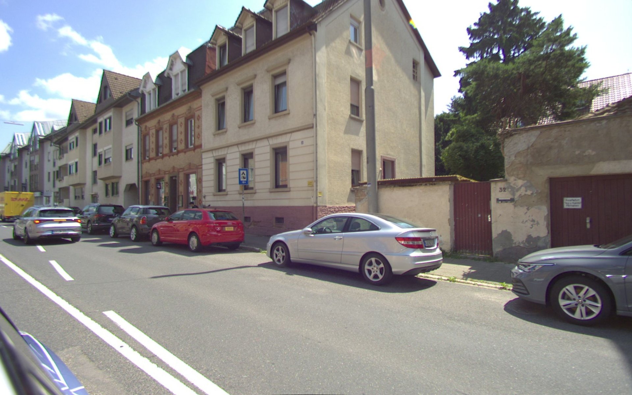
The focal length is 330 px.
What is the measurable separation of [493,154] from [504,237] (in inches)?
412

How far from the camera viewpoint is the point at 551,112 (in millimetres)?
17458

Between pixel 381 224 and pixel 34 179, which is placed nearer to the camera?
pixel 381 224

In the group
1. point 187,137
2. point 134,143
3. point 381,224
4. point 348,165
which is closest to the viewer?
point 381,224

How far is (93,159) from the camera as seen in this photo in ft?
112

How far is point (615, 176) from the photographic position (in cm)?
711

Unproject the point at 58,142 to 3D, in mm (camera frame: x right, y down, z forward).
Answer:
(-32524, -6706, 42193)

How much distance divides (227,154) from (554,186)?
13.8 m

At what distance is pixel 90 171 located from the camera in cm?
3449

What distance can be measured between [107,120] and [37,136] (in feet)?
98.1

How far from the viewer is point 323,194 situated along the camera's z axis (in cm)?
1310

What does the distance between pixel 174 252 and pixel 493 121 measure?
17941mm

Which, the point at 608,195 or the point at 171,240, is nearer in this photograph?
the point at 608,195

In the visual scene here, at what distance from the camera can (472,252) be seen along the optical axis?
362 inches

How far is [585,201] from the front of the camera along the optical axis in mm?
7442

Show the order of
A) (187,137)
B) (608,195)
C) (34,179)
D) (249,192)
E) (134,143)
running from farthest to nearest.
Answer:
(34,179), (134,143), (187,137), (249,192), (608,195)

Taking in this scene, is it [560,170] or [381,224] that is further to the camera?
[560,170]

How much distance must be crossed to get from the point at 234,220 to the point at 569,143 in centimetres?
949

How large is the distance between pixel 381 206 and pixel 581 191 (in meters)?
5.12

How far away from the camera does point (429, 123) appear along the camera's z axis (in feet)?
71.8

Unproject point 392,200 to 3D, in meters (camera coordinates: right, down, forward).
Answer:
(2.61, 0.13, 10.51)

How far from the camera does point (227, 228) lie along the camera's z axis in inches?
425

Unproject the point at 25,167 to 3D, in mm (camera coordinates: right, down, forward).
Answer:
(-47602, -4759, 54651)
